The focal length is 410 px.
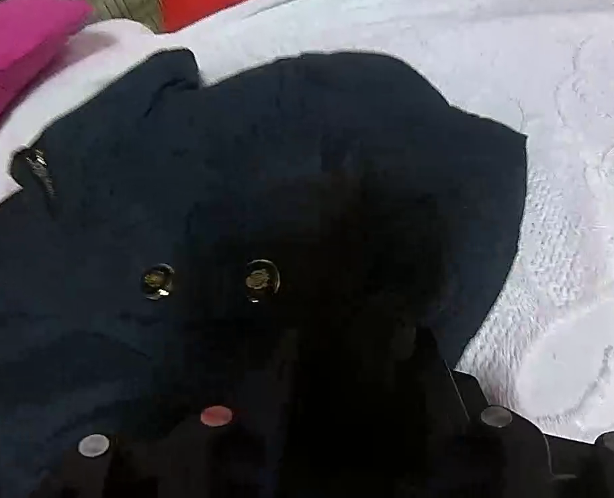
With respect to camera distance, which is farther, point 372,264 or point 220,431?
point 372,264

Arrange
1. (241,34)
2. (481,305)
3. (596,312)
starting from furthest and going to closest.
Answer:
(241,34), (481,305), (596,312)

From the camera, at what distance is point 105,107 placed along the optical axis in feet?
0.695

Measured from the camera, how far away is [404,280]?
12.6cm

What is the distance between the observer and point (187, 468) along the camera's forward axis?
0.209 ft

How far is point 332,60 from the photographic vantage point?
0.587 ft

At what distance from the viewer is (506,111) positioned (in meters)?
0.147

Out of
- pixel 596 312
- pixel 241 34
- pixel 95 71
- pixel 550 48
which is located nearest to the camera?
pixel 596 312

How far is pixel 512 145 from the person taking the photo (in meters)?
0.137

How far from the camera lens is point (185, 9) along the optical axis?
1.393 feet

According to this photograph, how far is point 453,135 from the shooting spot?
0.144 metres

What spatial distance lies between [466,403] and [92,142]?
224mm

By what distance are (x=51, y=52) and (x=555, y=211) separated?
0.464 m

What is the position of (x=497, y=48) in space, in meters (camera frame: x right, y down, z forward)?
(0.093, -0.099, 0.171)

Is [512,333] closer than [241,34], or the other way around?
[512,333]

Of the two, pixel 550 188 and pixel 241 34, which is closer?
pixel 550 188

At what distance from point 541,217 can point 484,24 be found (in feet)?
0.427

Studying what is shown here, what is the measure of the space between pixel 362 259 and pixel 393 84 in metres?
0.087

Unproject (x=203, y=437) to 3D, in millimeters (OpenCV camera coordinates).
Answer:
(-21, 37, 72)

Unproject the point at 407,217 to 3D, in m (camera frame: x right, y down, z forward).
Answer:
(0.032, -0.010, 0.130)

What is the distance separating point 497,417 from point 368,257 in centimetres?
6.7

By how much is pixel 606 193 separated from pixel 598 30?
0.114 m

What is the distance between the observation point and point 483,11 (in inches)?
7.60
